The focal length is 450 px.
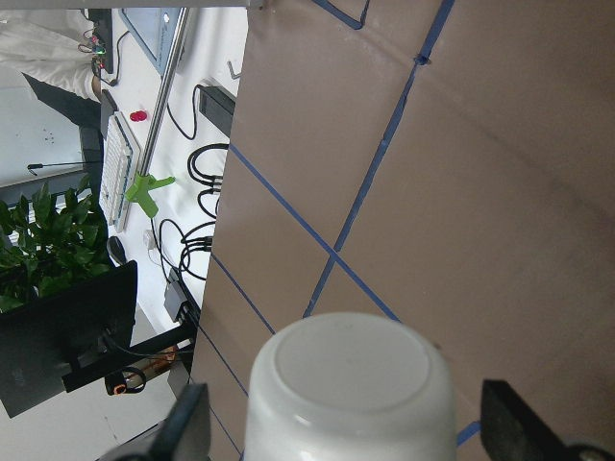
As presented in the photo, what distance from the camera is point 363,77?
0.435 m

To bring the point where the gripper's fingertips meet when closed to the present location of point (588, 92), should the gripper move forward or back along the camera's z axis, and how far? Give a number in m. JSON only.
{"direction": "forward", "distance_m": 0.138}

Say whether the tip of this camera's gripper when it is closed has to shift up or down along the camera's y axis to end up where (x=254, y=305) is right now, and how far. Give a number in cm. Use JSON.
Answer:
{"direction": "down", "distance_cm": 7.0}

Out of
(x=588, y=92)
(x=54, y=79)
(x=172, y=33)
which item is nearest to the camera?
(x=588, y=92)

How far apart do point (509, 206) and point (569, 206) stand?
45 mm

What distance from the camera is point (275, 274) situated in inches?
26.44

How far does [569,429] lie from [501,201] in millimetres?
210

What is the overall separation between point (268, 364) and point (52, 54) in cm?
159.0

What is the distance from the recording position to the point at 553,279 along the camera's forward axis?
1.170 feet

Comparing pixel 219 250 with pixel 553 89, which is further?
pixel 219 250

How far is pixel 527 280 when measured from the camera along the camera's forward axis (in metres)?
0.373

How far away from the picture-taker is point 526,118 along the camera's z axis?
0.334 metres

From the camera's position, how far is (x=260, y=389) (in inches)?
5.04

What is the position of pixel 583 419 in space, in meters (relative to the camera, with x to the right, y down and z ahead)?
(0.231, 0.159, 0.373)

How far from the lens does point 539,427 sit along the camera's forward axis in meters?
0.114

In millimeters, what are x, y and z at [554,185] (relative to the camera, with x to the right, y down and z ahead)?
(183, -33, 333)

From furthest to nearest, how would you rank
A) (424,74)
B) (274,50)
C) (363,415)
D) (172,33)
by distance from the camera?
(172,33) → (274,50) → (424,74) → (363,415)

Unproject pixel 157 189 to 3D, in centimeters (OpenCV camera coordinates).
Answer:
(-38.1, -10.2, 111.7)

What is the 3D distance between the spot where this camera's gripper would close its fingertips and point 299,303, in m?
0.492

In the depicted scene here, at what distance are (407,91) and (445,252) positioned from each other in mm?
153

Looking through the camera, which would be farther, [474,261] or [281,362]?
[474,261]

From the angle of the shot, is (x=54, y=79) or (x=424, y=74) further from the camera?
(x=54, y=79)

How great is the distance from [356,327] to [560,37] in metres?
0.275

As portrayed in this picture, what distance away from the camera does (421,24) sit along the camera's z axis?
373 mm

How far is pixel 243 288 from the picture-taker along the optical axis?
0.767 m

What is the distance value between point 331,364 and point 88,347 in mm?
1100

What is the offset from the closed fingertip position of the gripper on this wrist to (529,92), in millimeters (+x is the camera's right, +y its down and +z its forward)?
(149, -159, 166)
